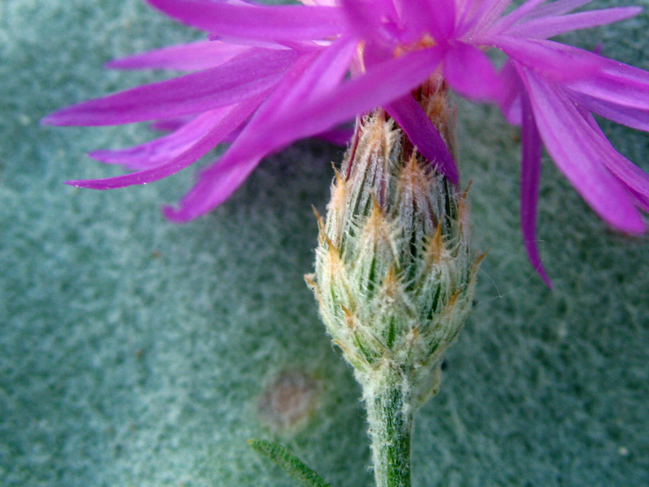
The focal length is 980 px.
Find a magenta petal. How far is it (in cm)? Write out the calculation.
Location: (304, 123)
Opposite edges: (167, 209), (435, 48)
Apparent size = √((435 − 167)² + (209 − 48)²) = 313 px
True size ≈ 1.1 cm
Depth = focal length × true size / apparent size = 980 × 1.1 / 313 = 3.4 cm
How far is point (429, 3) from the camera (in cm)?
3.7
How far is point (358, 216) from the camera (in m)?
0.041
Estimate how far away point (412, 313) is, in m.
0.040
